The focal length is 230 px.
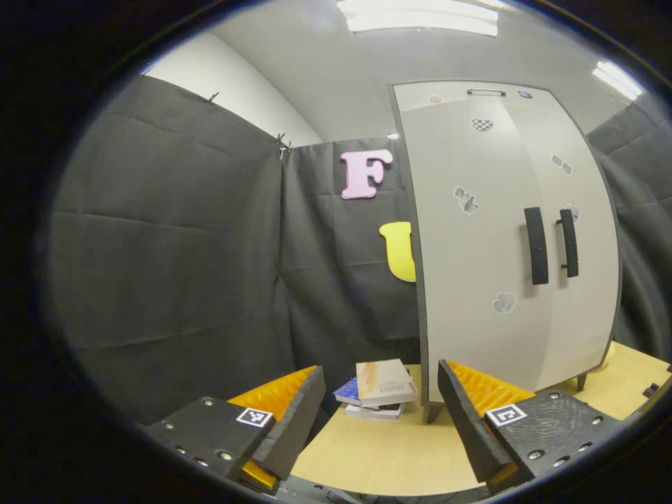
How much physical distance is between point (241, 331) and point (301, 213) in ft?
2.429

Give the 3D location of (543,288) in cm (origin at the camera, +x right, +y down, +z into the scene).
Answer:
(38.5, 8.0, 28.0)

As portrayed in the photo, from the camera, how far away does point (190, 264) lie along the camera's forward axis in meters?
0.697

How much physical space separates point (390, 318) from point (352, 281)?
280mm

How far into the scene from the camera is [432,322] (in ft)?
1.368

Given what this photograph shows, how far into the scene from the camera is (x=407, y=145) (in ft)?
1.547

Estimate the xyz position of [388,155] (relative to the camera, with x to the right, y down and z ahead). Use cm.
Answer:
(29.8, -66.7, 121.6)

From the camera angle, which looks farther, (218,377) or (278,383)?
(218,377)

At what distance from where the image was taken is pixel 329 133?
9.252ft

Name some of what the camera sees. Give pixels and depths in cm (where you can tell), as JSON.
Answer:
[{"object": "tall grey shoe cabinet", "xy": [507, 245], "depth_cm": 33.1}, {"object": "table", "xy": [381, 455]}]

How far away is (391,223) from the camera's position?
1.117 m

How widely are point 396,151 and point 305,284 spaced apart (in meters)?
1.036

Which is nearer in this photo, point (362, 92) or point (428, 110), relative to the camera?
point (428, 110)

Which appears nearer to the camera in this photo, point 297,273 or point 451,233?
point 451,233

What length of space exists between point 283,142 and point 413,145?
4.475ft

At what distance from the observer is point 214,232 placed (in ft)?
2.731

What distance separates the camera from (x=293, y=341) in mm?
1052

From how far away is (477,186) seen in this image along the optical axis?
37.1cm
